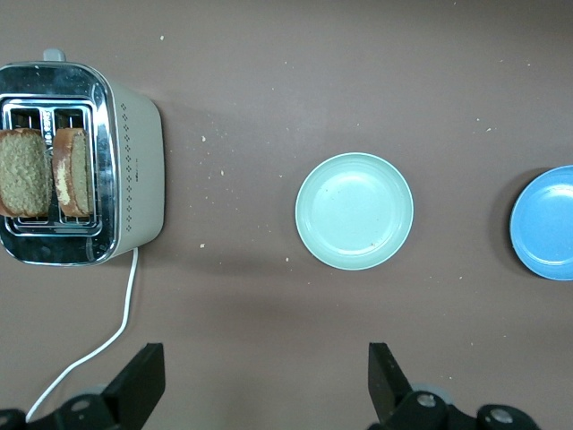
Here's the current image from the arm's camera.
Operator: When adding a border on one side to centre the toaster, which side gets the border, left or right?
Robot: left
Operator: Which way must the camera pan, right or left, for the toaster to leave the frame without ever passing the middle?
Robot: right
